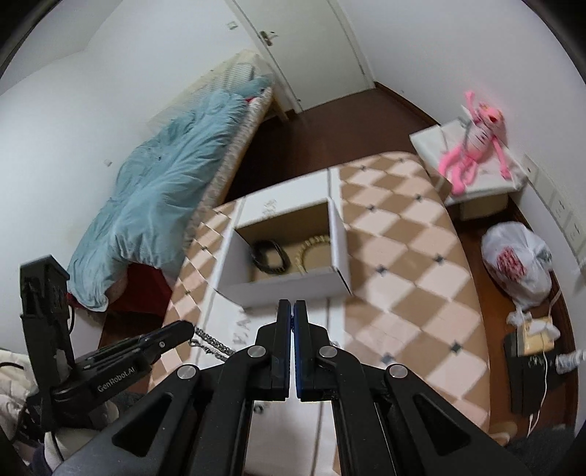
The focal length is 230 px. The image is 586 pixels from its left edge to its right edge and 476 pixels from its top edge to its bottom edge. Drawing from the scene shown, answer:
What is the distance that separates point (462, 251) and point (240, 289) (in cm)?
31.2

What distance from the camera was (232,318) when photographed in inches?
14.06

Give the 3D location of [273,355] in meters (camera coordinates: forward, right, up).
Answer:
(0.080, -0.007, -0.041)

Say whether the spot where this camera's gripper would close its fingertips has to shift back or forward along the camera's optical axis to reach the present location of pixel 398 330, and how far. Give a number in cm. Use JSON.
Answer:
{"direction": "forward", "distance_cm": 10.5}

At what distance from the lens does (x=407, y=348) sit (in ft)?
0.711

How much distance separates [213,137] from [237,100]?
25.64 inches

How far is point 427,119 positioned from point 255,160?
140.0 centimetres

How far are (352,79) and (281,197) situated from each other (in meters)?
2.222

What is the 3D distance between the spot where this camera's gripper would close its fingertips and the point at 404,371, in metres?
0.076

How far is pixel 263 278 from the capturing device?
378 mm

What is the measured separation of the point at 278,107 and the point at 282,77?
352mm

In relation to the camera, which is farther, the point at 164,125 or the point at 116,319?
the point at 164,125

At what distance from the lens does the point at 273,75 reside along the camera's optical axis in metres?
1.743

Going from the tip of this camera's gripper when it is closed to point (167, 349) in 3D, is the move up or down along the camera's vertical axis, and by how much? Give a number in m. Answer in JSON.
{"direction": "down", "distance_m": 0.051}

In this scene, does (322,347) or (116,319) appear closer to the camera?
(322,347)

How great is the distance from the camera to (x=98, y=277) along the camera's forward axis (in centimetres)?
55.3

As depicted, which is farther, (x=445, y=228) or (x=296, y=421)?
(x=445, y=228)

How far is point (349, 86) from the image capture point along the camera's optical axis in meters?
1.890

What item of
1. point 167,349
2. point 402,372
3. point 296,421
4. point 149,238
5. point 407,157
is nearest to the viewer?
point 402,372

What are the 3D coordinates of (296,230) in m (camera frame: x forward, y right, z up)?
(0.372, 0.008, 0.030)

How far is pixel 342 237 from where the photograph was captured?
0.317 m

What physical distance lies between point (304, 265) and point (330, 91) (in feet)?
7.772

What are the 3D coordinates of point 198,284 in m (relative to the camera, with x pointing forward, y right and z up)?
(0.451, -0.199, -0.076)

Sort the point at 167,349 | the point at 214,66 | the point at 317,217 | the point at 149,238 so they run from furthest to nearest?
1. the point at 214,66
2. the point at 149,238
3. the point at 317,217
4. the point at 167,349

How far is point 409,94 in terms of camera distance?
1.188 meters

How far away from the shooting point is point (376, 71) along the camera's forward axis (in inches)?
62.16

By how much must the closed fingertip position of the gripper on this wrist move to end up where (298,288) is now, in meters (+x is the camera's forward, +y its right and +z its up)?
(0.155, 0.008, -0.014)
